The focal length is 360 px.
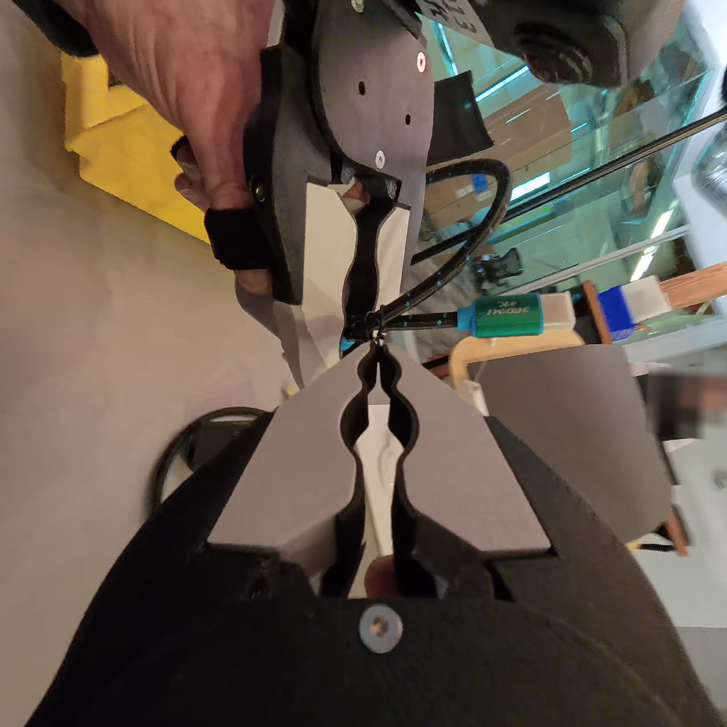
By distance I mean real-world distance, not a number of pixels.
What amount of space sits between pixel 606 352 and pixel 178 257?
2.077ft

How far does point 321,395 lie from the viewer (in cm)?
10.2

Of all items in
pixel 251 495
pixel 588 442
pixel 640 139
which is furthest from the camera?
pixel 640 139

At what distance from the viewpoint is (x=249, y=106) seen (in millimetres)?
128

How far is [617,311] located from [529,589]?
6.207ft

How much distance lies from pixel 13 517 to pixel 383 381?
22.6 cm

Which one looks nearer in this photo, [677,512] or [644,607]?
[644,607]

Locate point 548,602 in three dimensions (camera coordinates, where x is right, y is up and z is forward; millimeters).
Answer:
(29, -38, 53)

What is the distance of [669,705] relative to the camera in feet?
0.14

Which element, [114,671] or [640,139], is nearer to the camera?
[114,671]

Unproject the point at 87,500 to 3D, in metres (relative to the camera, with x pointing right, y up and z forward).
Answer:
(-0.176, -0.088, 0.231)

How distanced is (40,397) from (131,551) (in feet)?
0.76

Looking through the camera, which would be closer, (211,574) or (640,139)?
(211,574)

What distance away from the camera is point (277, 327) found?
0.517 ft

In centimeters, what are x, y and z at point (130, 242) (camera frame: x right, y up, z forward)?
(-19.5, 10.0, 31.6)

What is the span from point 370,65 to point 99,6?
0.301 ft

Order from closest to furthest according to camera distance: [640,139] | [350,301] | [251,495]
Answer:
[251,495]
[350,301]
[640,139]

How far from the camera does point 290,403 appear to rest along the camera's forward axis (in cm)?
10.0

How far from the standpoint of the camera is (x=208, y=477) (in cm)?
7.7

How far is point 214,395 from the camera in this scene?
33.6cm

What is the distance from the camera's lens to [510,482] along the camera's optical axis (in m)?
0.07

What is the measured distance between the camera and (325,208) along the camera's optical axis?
0.13 meters

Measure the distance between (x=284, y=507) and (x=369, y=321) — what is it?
0.321 ft
